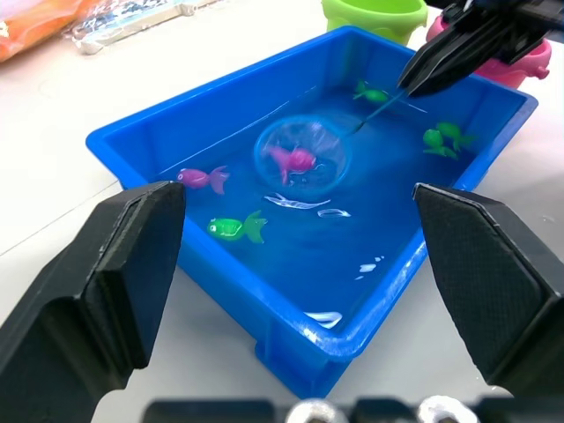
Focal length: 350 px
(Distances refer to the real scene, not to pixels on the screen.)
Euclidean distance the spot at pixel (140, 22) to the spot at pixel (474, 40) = 42.2 centimeters
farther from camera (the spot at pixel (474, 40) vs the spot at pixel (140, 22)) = The spot at pixel (140, 22)
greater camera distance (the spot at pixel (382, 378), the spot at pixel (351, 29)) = The spot at pixel (351, 29)
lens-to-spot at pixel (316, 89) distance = 34.9 centimeters
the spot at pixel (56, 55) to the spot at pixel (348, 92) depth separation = 7.1 centimeters
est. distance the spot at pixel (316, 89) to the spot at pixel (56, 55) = 34.4 centimeters
